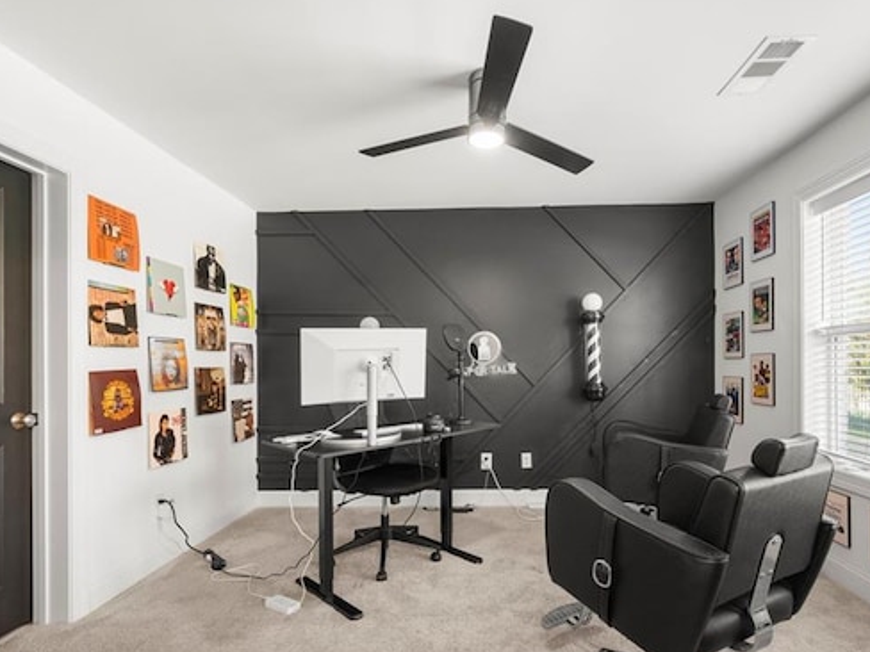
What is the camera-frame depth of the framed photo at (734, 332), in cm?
341.4
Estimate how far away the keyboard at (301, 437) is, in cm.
241.6
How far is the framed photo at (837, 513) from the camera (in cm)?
235.9
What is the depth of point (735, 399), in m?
3.367
